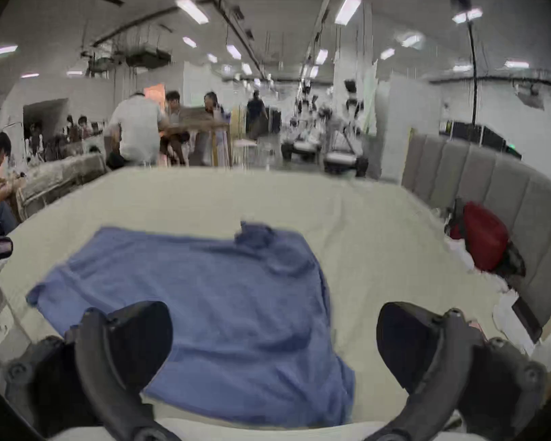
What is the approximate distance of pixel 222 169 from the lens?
1079 mm

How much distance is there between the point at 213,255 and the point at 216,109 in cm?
218.8

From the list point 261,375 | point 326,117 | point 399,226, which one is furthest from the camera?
point 326,117

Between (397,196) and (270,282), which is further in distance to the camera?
(397,196)

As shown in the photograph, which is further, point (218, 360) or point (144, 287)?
point (144, 287)

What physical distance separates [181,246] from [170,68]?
782.8 centimetres

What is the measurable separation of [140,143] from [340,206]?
1.697 m

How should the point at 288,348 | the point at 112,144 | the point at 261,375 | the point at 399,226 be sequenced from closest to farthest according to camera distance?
the point at 261,375
the point at 288,348
the point at 399,226
the point at 112,144

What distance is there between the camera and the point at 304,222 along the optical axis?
22.87 inches

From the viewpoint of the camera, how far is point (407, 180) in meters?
0.952

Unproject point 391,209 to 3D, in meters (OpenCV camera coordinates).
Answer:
(0.481, -0.042, 0.707)

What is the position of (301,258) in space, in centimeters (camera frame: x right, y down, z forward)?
(5.2, 7.7, 38.8)

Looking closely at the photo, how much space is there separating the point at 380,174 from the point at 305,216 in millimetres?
2774

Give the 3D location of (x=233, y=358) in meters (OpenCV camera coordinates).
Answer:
(-0.058, 0.193, 0.224)

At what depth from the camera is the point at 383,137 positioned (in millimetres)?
2579

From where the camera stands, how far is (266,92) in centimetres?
657.2

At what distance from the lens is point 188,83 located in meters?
5.332

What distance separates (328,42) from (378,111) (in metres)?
4.675

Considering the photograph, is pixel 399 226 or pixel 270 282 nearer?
pixel 270 282

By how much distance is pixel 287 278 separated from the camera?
0.357 meters

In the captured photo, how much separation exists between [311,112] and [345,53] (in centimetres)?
322.4

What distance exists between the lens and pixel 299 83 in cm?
615.6

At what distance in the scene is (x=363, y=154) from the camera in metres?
2.743
